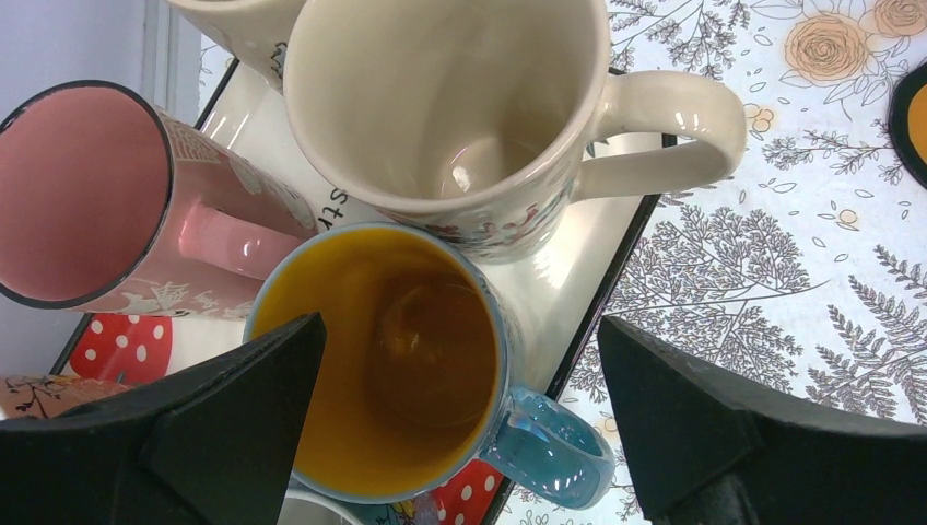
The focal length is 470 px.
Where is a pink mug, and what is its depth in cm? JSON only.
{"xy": [114, 256], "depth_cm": 20.8}
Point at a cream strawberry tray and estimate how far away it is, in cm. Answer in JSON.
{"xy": [127, 349], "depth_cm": 28.4}
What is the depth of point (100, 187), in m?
0.20
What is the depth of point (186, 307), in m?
0.20
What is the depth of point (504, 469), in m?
0.14
